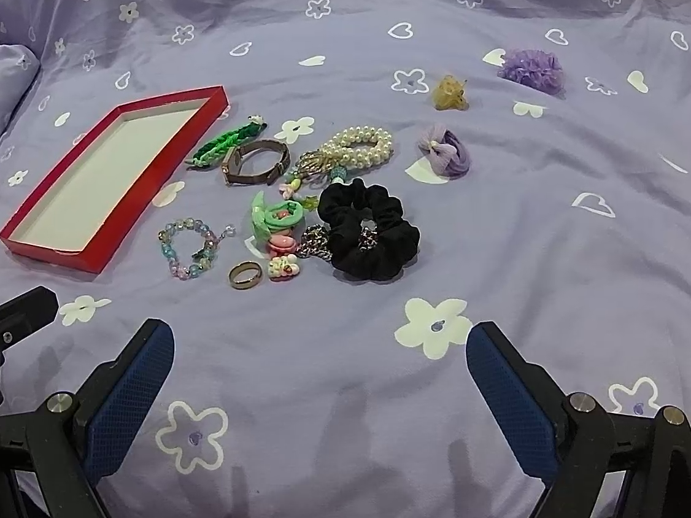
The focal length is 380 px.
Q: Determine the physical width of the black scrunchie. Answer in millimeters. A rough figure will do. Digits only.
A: 52
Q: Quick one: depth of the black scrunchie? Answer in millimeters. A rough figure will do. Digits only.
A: 270
